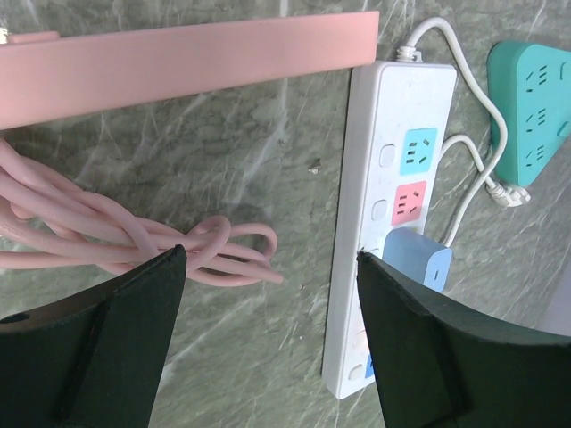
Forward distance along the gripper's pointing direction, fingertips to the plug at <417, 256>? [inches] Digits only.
2.4
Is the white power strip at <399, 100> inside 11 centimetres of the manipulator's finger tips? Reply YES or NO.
NO
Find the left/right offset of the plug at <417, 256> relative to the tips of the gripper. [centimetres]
right: 10.3
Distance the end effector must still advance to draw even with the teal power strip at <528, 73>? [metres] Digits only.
0.203
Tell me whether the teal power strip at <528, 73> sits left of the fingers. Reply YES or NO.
NO
